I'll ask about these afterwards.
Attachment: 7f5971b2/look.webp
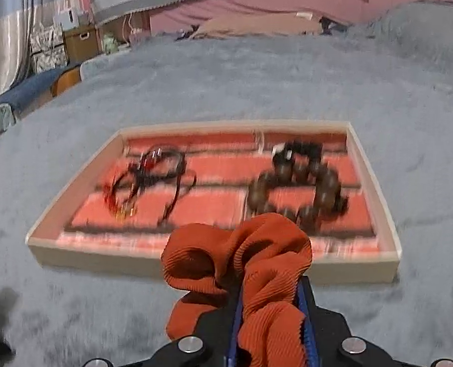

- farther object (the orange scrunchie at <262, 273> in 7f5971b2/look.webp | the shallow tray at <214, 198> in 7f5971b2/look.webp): The shallow tray
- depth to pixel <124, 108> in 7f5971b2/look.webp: 649mm
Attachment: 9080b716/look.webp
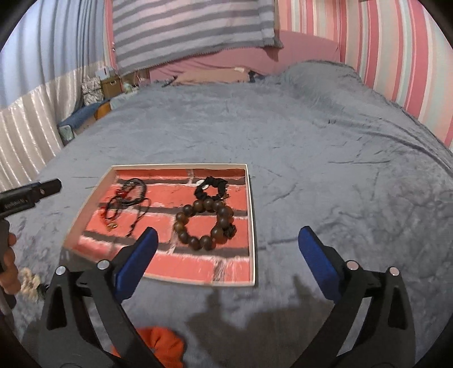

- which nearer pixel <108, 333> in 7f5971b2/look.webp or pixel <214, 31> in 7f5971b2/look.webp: Pixel <108, 333> in 7f5971b2/look.webp
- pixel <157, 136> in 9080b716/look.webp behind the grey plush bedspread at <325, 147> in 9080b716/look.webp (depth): 100mm
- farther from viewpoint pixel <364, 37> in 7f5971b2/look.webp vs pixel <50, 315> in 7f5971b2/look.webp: Pixel <364, 37> in 7f5971b2/look.webp
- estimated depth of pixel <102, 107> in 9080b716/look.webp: 1462mm
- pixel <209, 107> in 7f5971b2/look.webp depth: 572mm
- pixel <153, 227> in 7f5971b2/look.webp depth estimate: 302mm
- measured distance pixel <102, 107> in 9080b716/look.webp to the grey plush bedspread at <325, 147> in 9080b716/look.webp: 2072mm
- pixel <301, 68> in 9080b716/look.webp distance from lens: 1118mm
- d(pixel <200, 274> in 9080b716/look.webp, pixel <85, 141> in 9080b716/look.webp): 789mm
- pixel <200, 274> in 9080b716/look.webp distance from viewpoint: 221mm
